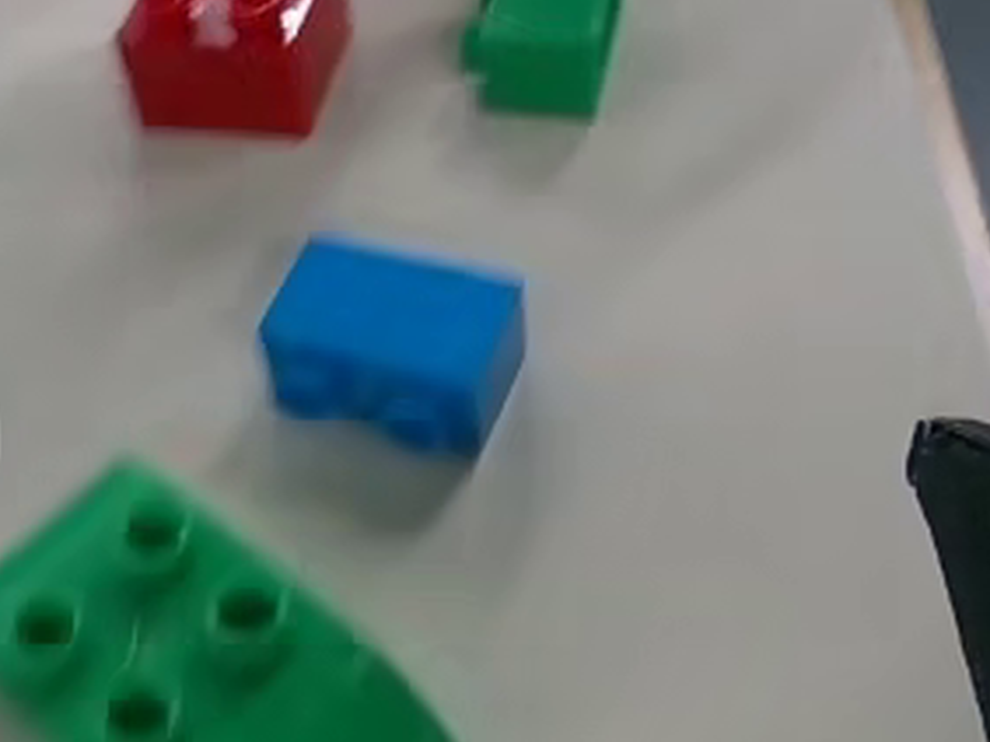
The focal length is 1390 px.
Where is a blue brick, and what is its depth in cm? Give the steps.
Position in the image: (379, 337)
Edges: (267, 314), (515, 376)
Apparent size = √((515 − 267)² + (376 − 314)²) = 256 px
Actual size ≈ 3.5 cm
Depth = focal length × actual size / apparent size = 1390 × 3.5 / 256 = 19.0 cm
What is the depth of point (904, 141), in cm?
21.0
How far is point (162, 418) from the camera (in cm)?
19.8
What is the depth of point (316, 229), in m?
0.220
